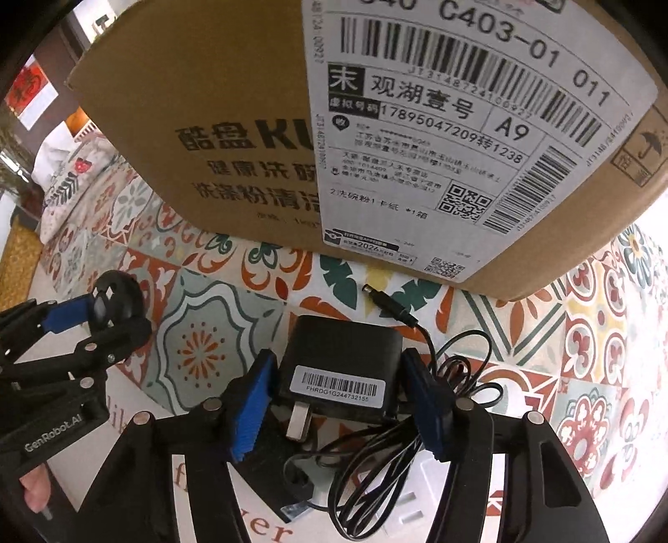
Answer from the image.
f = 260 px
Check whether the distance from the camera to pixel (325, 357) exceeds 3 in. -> Yep
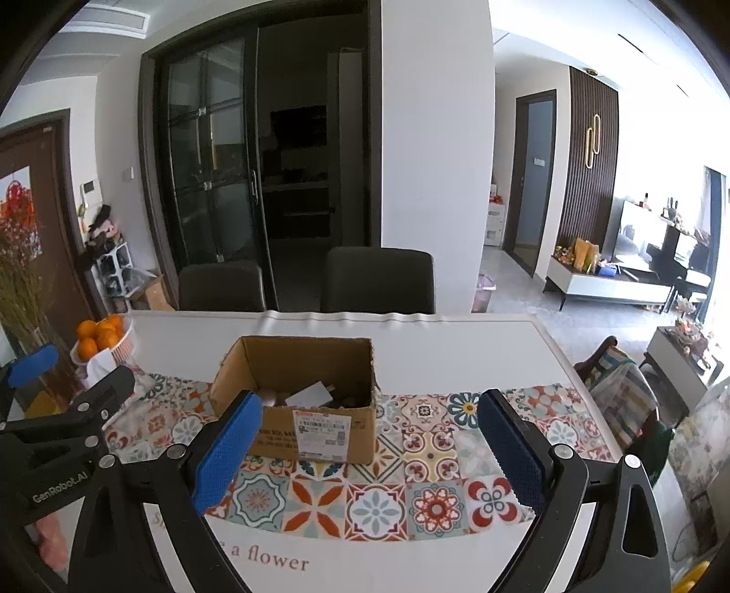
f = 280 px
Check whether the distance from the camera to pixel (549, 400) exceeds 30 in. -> Nope
